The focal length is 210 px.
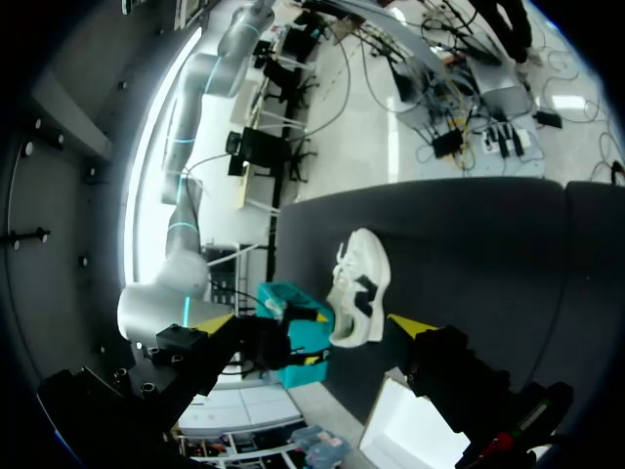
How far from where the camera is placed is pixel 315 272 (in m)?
0.760

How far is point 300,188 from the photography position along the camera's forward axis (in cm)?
276.8

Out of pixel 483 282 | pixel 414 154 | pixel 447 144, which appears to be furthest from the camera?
pixel 414 154

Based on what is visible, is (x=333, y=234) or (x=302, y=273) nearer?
(x=333, y=234)

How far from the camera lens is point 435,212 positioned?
1.176 feet

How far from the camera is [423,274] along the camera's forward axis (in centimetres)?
37.4

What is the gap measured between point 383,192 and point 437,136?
0.820 m

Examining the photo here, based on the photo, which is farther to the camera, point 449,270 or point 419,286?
point 419,286

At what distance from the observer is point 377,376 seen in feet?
1.447

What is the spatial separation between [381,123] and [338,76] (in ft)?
4.424

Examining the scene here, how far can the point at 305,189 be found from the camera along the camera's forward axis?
2.636 meters

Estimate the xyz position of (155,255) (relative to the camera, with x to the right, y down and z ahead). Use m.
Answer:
(-2.505, 0.238, 2.554)

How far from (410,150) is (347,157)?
32.85 inches

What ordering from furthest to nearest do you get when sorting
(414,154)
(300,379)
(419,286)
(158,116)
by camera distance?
(158,116) > (414,154) > (300,379) > (419,286)

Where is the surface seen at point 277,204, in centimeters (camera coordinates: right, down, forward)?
(-61.8, -60.7, 343.0)

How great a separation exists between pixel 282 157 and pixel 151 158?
2.208 metres

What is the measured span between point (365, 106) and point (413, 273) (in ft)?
6.197

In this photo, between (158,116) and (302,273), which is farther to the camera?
(158,116)

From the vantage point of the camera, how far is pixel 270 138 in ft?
7.429

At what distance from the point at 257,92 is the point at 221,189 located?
190.8 cm

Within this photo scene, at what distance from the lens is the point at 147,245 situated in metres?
2.479

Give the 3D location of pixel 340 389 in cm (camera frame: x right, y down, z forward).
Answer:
(8.8, 50.5, 56.3)

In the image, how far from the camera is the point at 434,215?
36.1 cm
